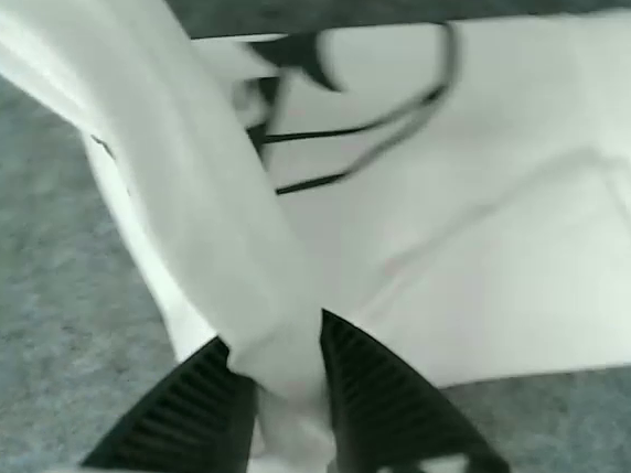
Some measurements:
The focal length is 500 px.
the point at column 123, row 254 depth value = 19.2 centimetres
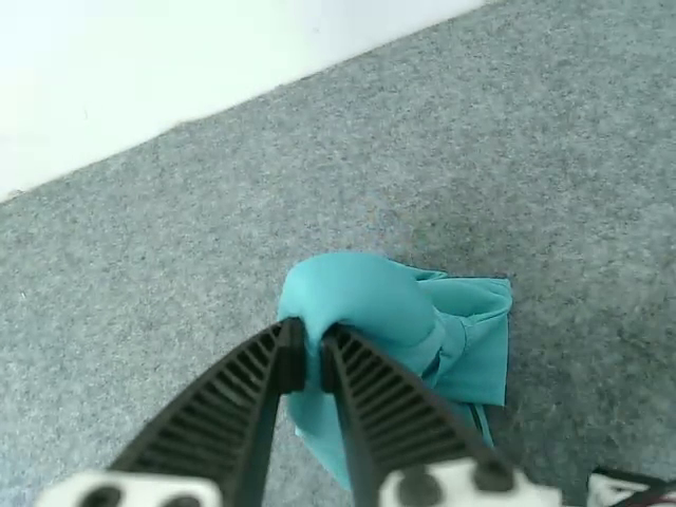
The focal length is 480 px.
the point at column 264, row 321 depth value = 38.0 centimetres
